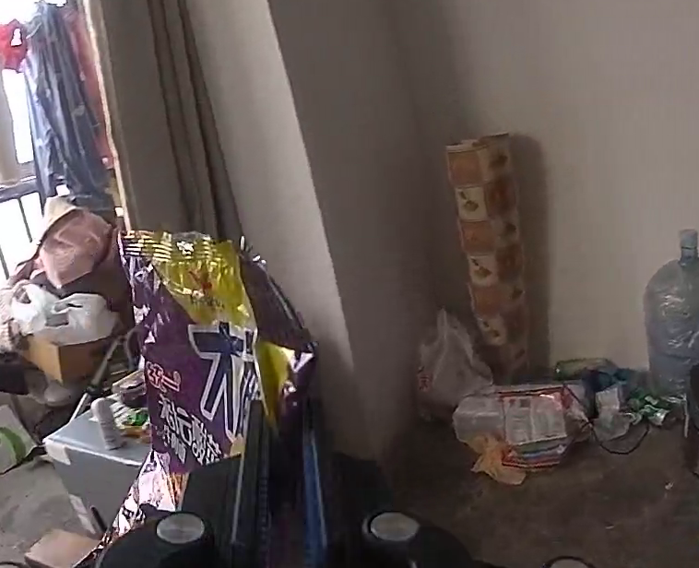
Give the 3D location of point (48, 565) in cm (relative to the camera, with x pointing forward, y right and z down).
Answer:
(100.7, -64.3, 62.9)

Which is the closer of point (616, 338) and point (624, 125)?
point (624, 125)

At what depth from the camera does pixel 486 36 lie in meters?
1.58

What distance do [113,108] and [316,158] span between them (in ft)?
1.73

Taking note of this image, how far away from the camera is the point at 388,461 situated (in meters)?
1.53

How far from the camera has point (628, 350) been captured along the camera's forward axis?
1.66m

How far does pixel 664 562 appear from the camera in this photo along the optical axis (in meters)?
0.92

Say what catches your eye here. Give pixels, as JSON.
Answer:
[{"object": "purple snack bag", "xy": [214, 381]}]

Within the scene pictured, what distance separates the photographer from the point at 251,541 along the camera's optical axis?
73mm

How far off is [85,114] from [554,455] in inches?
71.79

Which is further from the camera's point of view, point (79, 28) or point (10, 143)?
point (79, 28)

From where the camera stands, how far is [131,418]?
111.9 centimetres

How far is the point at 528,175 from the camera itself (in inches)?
65.64

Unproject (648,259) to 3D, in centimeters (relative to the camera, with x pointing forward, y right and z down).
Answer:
(153.5, 90.4, -7.2)

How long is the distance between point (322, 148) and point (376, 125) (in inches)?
11.14

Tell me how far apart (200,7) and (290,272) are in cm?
76.6

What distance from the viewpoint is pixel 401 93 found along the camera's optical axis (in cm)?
173.5

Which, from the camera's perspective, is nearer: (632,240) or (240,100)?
(240,100)
